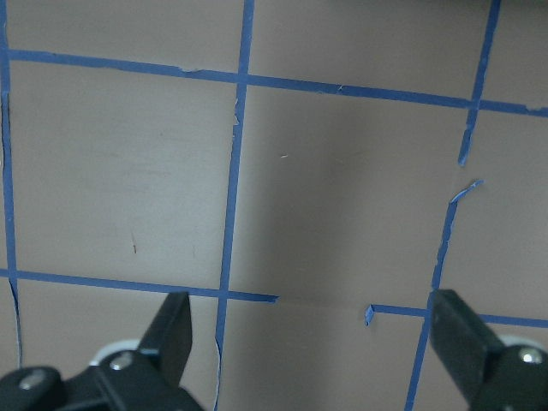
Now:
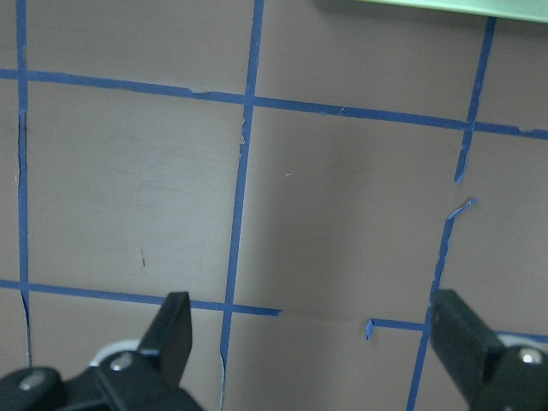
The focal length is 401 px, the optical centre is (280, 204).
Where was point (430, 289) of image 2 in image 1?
[432, 274]
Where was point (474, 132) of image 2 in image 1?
[479, 111]
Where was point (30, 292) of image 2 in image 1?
[18, 280]
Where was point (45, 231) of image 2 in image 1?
[33, 217]
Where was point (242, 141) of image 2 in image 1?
[236, 122]
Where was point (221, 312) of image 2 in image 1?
[216, 299]
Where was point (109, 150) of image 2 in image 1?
[96, 132]
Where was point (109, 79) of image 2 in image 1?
[94, 57]
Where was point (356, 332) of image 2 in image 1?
[355, 319]
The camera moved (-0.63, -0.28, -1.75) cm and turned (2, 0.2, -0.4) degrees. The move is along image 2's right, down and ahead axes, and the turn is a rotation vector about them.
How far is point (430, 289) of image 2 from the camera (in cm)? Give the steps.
Match in image 1: (432, 274)
Lens distortion: small
Without the rotation = (432, 274) rotated by (-2, -0.2, 0.4) degrees = (431, 289)
Disparity in x = 431 - 430 = 1 px, too small to triangulate
Estimated depth ≈ 47.2 cm
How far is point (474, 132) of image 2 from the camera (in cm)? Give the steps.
Match in image 1: (479, 111)
Lens distortion: small
Without the rotation = (479, 111) rotated by (-2, -0.2, 0.4) degrees = (476, 127)
Disparity in y = 127 - 132 = -5 px, too small to triangulate
Estimated depth ≈ 43.6 cm
